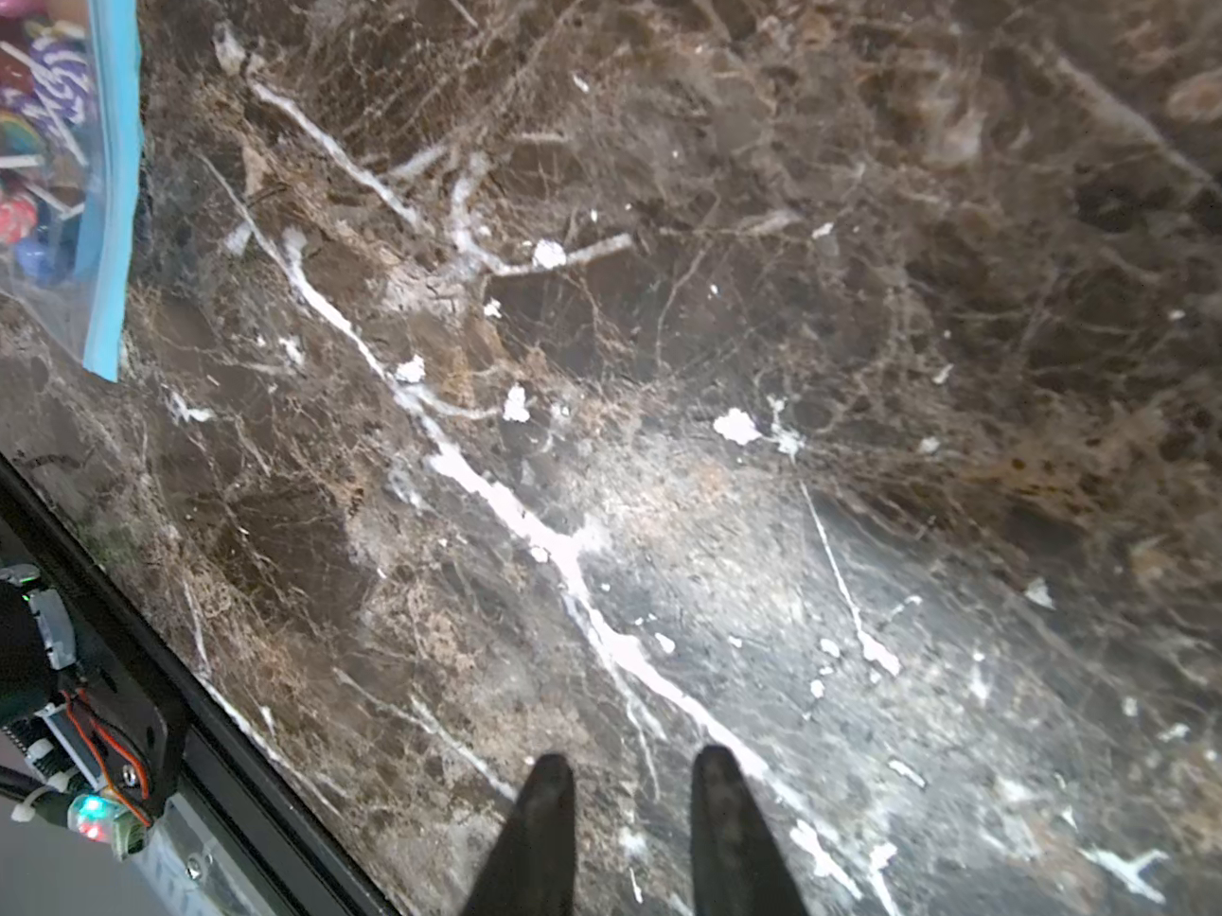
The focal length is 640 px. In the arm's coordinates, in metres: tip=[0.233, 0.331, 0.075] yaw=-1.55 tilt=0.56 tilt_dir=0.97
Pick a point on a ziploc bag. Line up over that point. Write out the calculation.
Ziploc bag: at (6, 80)
Going straight down, the gripper lands at: (758, 611)
Offset right in the image ≈ -0.264 m
Offset up in the image ≈ 0.141 m
Image right, in the arm's axes = (cos(yaw), sin(yaw)) = (cos(-1.55), sin(-1.55)) = (0.021, -1.000)
Image up, in the arm's axes = (-sin(yaw), cos(yaw)) = (1.000, 0.021)
Move = offset right × image right + offset up × image up = -0.264 × (0.021, -1.000) + 0.141 × (1.000, 0.021) = (0.135, 0.267) m
Goal = tip + move = (0.233, 0.331) + (0.135, 0.267) = (0.368, 0.598) m
Distance to move = √(0.135² + 0.267²) = 0.299 m
Lined up to begin with (within 0.02 m)? 0.299 ≥ 0.02, so no
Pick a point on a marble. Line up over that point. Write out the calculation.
Marble: at (839, 309)
Going straight down, the gripper lands at: (758, 611)
Offset right in the image ≈ 0.015 m
Offset up in the image ≈ 0.067 m
Image right, in the arm's axes = (cos(yaw), sin(yaw)) = (cos(-1.55), sin(-1.55)) = (0.021, -1.000)
Image up, in the arm's axes = (-sin(yaw), cos(yaw)) = (1.000, 0.021)
Move = offset right × image right + offset up × image up = 0.015 × (0.021, -1.000) + 0.067 × (1.000, 0.021) = (0.067, -0.014) m
Goal = tip + move = (0.233, 0.331) + (0.067, -0.014) = (0.300, 0.317) m
Distance to move = √(0.067² + (-0.014)²) = 0.068 m
Lined up to begin with (within 0.02 m)? 0.068 ≥ 0.02, so no
